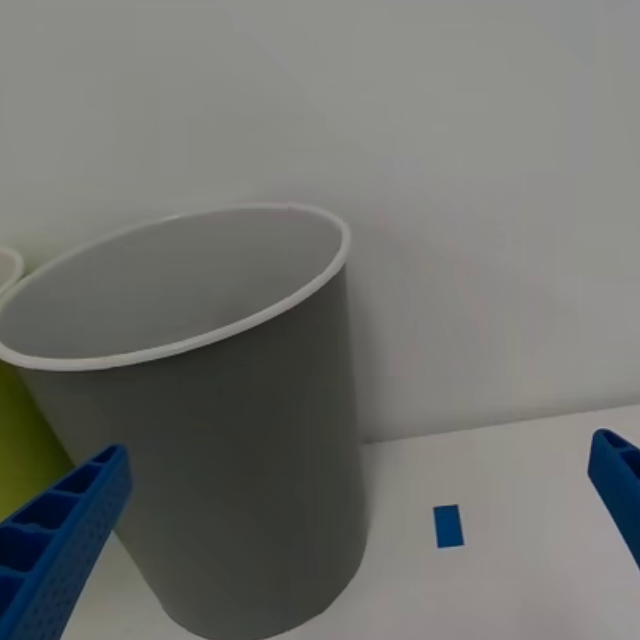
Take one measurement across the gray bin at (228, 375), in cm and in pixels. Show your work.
True size ≈ 27.1 cm
Edge pixels: (162, 222), (187, 627)
Apparent size = √((187 - 162)² + (627 - 222)²) = 406 px
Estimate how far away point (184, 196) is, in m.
0.46
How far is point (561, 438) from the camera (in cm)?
51.0
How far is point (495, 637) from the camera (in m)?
0.37
